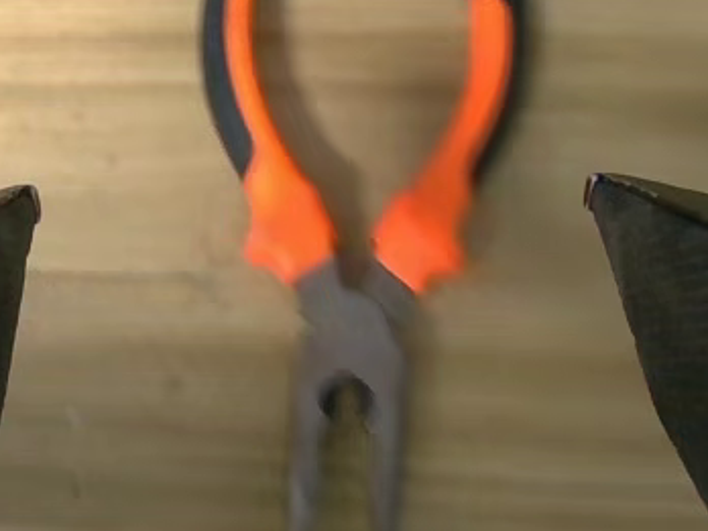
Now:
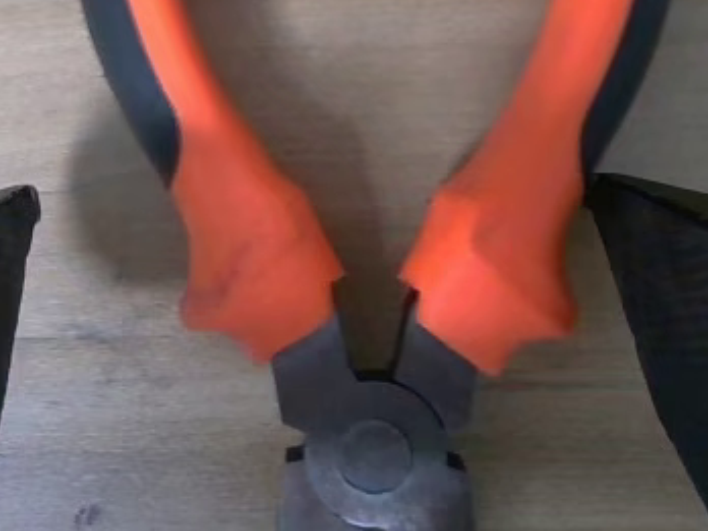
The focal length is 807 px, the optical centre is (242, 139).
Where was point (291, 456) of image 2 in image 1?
[303, 338]
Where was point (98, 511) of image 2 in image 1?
[181, 383]
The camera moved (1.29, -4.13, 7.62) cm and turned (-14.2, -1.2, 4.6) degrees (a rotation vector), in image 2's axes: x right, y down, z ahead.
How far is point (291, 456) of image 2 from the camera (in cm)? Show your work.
Match in image 1: (303, 338)
Lens distortion: small
With the camera's turn undone = (303, 338) rotated by (14.2, 1.2, -4.6) degrees = (326, 128)
Disparity in y = 128 - 456 = -328 px
Pixels from centre = 128 - 139 = -11 px
Depth = (focal length * move down - pixels from centre * move ahead) / disparity = (807 * (-4.13) - (-11) * 7.62) / (-328) = (-3332.91 - (-83.82)) / (-328) = -3249.09 / (-328) = 9.9 cm
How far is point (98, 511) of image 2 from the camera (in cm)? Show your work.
Match in image 1: (181, 383)
Lens distortion: small
With the camera's turn undone = (181, 383) rotated by (14.2, 1.2, -4.6) degrees = (211, 179)
Disparity in y = 179 - 511 = -332 px
Pixels from centre = 179 - 139 = 40 px
Depth = (focal length * move down - pixels from centre * move ahead) / disparity = (807 * (-4.13) - 40 * 7.62) / (-332) = (-3332.91 - 304.8) / (-332) = -3637.71 / (-332) = 11.0 cm
